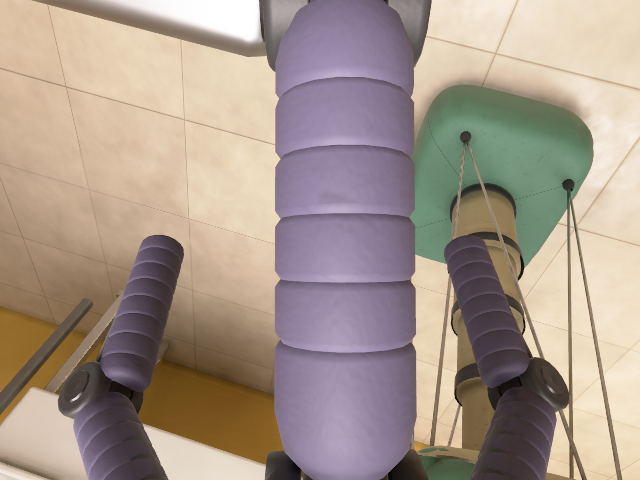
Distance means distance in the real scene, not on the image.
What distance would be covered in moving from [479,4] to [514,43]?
0.448 feet

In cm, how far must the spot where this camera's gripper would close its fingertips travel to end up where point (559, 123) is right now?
119.8

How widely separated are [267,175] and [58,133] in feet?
2.790

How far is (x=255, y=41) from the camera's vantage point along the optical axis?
4.03 inches

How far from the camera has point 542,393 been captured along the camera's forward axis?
4.42 inches

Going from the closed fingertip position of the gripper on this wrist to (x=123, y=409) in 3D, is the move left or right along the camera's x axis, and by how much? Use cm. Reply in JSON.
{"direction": "left", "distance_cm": 4.6}

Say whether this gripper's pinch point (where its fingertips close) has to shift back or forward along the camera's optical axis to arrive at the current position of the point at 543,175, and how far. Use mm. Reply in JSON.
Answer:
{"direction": "forward", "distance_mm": 1029}

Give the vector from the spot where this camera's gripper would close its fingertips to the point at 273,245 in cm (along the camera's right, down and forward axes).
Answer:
(-18.9, 4.0, 170.4)

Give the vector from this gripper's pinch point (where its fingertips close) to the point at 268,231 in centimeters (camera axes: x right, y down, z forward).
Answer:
(-20.4, -1.6, 166.2)

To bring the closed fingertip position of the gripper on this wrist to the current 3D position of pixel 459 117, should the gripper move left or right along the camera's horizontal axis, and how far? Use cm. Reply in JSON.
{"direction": "right", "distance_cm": 35.3}

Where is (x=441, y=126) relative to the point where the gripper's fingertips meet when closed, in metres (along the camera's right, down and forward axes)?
(0.313, -0.274, 1.028)

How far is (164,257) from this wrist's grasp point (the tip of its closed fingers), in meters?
0.053

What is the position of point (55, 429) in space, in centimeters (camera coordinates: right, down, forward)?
(-83.0, 59.5, 141.2)

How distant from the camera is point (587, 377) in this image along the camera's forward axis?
6.118 ft

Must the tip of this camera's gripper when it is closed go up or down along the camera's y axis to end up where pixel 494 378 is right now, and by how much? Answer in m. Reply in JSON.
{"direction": "down", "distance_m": 0.055}

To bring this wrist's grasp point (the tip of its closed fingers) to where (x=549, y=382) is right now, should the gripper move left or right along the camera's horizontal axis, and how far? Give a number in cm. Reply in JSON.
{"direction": "right", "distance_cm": 5.9}

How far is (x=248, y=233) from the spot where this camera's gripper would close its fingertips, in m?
1.721

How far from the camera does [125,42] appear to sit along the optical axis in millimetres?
1431

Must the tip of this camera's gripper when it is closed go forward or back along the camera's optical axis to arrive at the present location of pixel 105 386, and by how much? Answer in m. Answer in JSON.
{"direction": "back", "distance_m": 0.018}

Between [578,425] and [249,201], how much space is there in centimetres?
180.9
